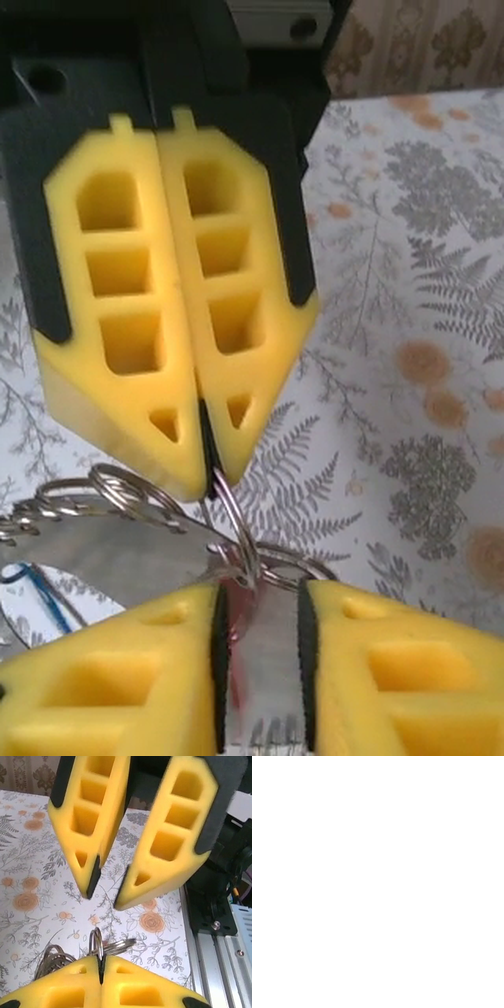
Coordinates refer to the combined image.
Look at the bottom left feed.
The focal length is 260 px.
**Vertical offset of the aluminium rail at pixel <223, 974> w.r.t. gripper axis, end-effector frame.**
down: 211mm

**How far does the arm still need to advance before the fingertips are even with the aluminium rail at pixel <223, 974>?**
around 194mm

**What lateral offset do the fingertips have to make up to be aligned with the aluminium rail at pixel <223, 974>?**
right: 174mm

